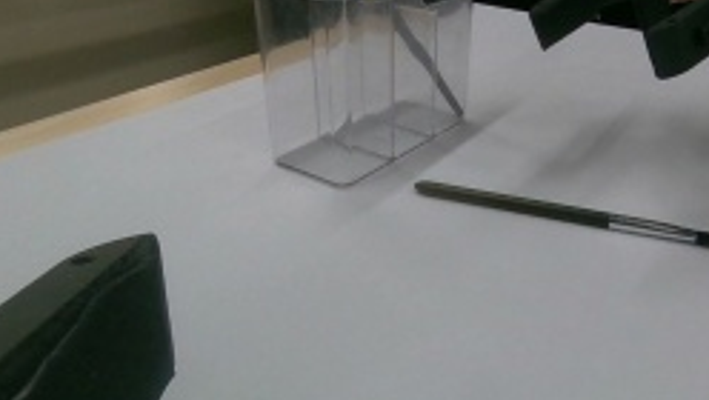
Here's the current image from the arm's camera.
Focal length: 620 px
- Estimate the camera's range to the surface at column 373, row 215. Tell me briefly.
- 31.2 cm or so.
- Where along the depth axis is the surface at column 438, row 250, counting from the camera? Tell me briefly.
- Around 28.5 cm.
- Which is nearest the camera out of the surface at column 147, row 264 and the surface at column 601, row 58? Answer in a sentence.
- The nearer one is the surface at column 147, row 264.
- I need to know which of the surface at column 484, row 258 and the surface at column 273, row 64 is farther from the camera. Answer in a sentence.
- That's the surface at column 273, row 64.
